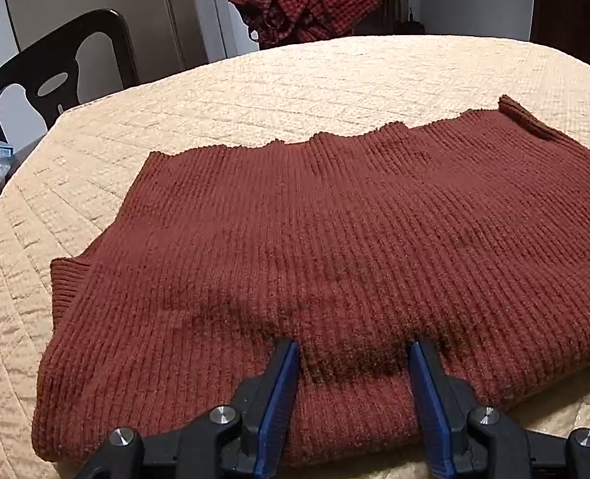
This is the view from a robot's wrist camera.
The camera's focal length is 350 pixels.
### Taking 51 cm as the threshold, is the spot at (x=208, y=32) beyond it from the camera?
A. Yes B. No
A

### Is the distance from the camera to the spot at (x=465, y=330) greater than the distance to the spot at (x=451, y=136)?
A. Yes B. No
B

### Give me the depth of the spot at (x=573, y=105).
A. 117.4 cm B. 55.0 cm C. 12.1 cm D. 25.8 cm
D

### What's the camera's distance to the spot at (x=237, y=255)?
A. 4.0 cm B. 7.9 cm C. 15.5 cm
C

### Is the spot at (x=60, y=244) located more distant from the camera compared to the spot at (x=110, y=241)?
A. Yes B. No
A

